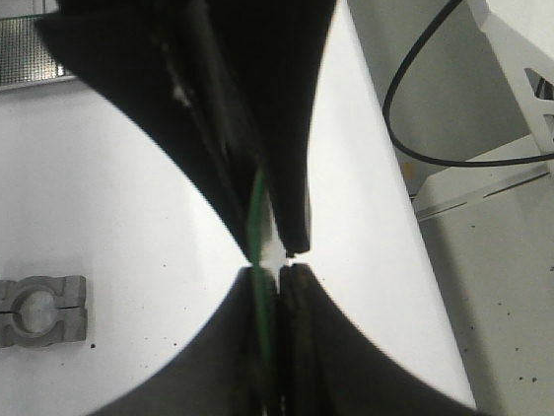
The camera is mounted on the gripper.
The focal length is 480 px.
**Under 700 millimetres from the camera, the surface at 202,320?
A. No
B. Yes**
B

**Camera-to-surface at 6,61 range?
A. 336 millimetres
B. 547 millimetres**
A

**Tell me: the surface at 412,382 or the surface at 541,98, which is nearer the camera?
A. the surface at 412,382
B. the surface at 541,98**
A

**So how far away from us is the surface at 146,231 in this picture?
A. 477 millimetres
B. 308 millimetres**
B

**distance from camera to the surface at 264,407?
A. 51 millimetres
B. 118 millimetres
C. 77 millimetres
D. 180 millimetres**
C

